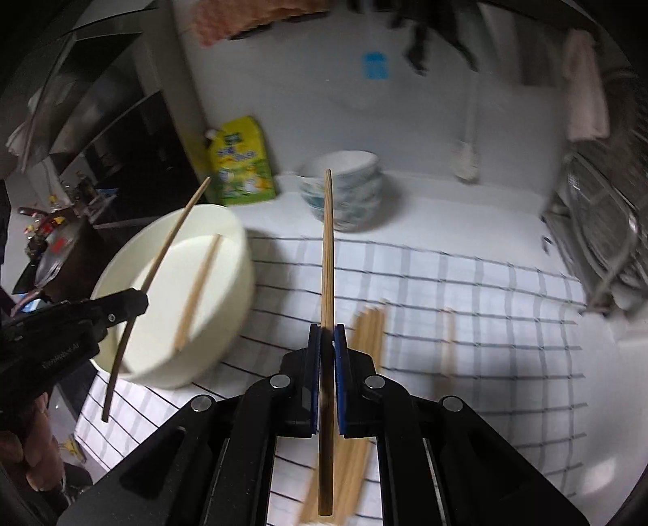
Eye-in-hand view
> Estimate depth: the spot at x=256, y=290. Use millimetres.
about 326 mm
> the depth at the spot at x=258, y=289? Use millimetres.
about 327 mm
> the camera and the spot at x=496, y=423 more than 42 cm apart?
no
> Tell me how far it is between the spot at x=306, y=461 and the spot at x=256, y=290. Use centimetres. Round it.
about 22 cm
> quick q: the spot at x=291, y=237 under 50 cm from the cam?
yes
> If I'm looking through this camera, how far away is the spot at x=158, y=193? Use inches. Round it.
about 18 in
